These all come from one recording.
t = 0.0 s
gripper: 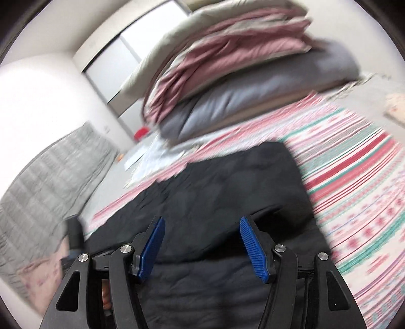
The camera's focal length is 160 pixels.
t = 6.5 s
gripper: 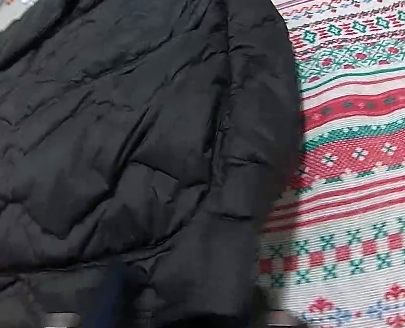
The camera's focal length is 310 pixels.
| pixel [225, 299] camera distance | 0.087m |
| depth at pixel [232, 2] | 0.194m |
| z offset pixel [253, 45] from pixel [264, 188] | 0.050m |
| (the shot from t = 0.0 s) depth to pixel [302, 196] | 0.174m |
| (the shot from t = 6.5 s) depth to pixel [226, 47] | 0.166m |
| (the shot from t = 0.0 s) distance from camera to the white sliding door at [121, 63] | 1.345m |
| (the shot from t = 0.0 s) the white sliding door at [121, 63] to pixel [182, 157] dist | 1.785m |
